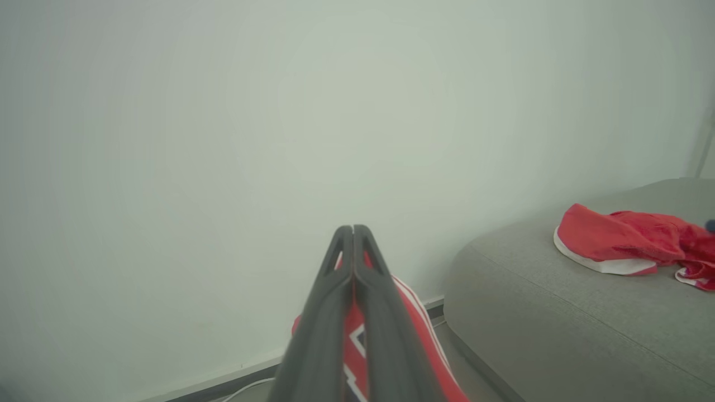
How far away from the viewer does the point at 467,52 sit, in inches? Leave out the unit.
24.3

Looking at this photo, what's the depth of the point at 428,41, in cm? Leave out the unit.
57.5

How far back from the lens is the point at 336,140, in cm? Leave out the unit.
57.8

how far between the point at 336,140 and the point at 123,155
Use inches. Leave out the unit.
15.1

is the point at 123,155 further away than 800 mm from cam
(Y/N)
N

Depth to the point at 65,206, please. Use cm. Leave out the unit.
43.5

